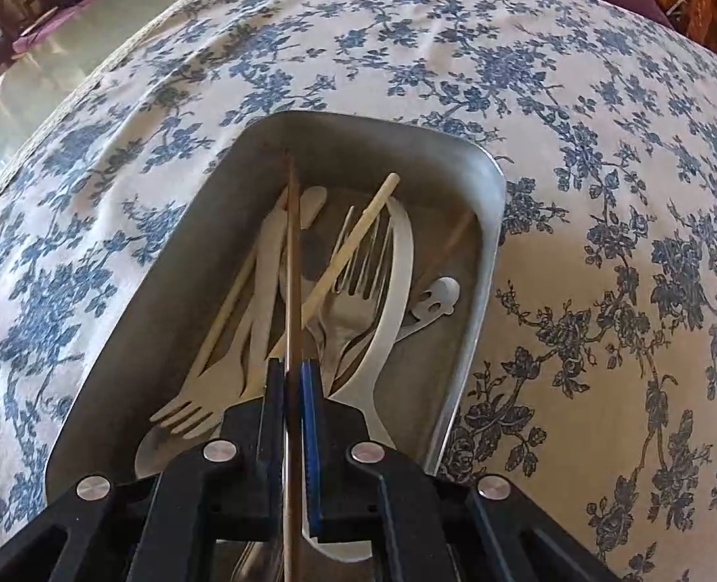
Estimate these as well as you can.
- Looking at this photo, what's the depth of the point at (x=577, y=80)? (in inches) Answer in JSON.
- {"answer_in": 10.9}
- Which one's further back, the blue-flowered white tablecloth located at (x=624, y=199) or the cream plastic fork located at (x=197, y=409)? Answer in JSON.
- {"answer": "blue-flowered white tablecloth"}
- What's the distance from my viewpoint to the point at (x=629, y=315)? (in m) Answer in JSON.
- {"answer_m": 0.179}
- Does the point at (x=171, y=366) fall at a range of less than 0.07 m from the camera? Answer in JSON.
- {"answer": false}
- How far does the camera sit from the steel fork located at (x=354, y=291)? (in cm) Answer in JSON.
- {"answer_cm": 18.8}
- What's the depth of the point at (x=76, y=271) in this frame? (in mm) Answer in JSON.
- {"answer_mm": 208}
